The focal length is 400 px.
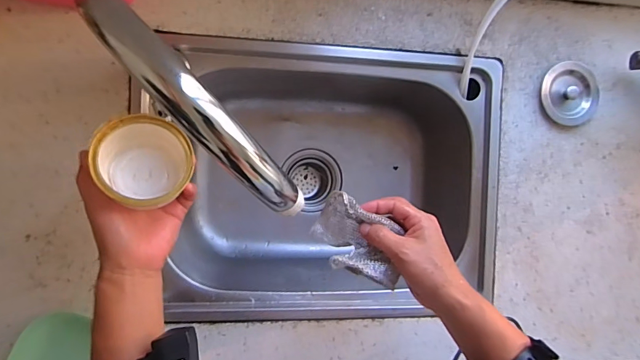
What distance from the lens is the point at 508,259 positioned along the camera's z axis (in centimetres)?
57.5

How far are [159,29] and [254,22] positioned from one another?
11.8 cm

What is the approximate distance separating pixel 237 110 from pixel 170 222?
32.1 centimetres

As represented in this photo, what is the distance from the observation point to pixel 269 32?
0.520 meters

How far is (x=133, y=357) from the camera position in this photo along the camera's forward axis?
352 millimetres

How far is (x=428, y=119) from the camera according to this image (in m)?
0.689

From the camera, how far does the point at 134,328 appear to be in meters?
0.364

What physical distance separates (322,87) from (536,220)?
39.9 cm

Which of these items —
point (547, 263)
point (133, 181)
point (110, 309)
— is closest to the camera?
point (110, 309)

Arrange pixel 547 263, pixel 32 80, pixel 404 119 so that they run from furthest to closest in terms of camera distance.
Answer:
pixel 404 119
pixel 547 263
pixel 32 80

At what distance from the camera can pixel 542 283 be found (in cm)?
58.0

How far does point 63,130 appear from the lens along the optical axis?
494 millimetres

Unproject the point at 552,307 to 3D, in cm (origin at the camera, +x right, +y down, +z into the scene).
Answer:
(33.6, 18.4, 58.1)

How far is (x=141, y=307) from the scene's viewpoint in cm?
37.5

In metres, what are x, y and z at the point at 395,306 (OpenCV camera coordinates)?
(0.103, 0.173, 0.551)

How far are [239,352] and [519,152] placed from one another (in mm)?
477

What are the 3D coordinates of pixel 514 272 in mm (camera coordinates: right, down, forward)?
(279, 132, 575)

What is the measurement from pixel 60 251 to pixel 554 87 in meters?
0.698

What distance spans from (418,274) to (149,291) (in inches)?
10.11

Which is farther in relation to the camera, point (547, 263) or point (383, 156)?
point (383, 156)

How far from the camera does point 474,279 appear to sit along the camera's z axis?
0.581 m

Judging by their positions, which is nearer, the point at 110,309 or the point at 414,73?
the point at 110,309

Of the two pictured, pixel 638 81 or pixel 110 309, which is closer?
pixel 110 309
